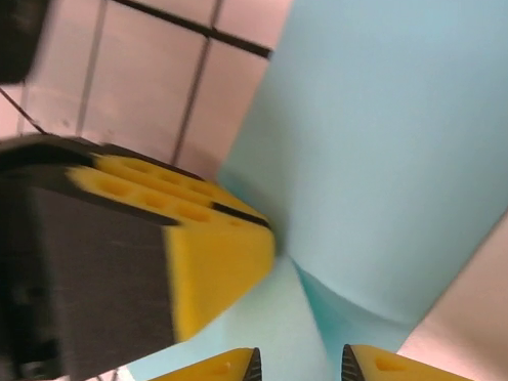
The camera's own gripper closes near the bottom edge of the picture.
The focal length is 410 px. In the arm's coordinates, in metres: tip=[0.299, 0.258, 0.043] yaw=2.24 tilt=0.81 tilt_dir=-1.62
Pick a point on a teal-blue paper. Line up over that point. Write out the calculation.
Teal-blue paper: at (420, 90)
Spot straight below the gripper: (377, 335)
Offset right in the image ~ 0.017 m
Offset up in the image ~ 0.070 m
Image right, in the arm's axes = (cos(yaw), sin(yaw)) = (cos(2.24), sin(2.24)) = (-0.620, 0.784)
Image up, in the arm's axes = (-sin(yaw), cos(yaw)) = (-0.784, -0.620)
Move = offset right * image right + offset up * image up = 0.017 * (-0.620, 0.784) + 0.070 * (-0.784, -0.620) = (-0.065, -0.030) m
Goal = tip + move = (0.299, 0.258) + (-0.065, -0.030) = (0.234, 0.228) m
Length of the move = sqrt((-0.065)**2 + (-0.030)**2) = 0.072 m
Lined up before moving (within 0.02 m)? 0.072 >= 0.02, so no
